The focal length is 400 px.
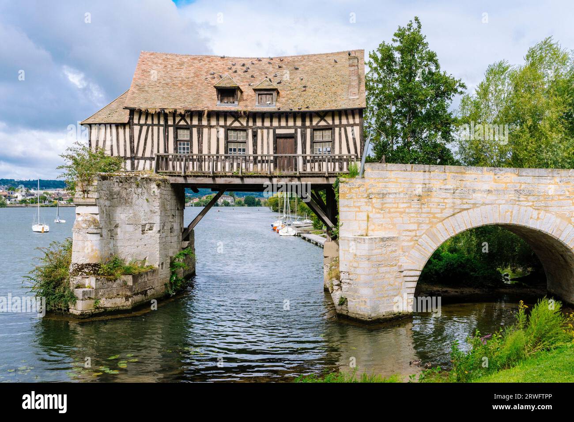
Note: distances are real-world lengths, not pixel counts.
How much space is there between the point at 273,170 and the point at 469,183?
7.10 metres

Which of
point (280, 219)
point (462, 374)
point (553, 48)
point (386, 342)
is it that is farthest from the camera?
point (280, 219)

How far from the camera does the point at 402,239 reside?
10.6 metres

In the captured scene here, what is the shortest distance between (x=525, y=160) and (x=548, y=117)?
1.87 meters

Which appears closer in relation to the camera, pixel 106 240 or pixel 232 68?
pixel 106 240

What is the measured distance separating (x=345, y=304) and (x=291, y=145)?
7202 millimetres

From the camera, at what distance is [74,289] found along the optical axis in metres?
11.5

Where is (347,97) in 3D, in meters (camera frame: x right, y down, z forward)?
(2.34, -4.41, 15.39)

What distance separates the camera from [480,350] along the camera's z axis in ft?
22.0

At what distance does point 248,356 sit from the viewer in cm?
891

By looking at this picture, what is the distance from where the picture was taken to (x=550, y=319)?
302 inches

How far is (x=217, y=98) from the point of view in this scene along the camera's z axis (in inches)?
623

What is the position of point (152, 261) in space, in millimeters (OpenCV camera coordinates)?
(-4523, 1721, 13406)

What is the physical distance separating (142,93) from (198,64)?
3.32m

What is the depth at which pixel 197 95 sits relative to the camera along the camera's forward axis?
52.9 feet

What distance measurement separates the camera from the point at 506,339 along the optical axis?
7.47m

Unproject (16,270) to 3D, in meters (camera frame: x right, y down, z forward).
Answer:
(-13.66, 3.02, 20.06)

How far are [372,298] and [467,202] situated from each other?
362 centimetres

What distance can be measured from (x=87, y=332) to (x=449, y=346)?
29.7ft

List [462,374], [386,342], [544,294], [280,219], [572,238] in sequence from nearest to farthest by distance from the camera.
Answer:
[462,374] → [386,342] → [572,238] → [544,294] → [280,219]

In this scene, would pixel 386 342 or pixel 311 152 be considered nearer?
pixel 386 342

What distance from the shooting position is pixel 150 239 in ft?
43.7

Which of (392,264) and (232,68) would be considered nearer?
(392,264)
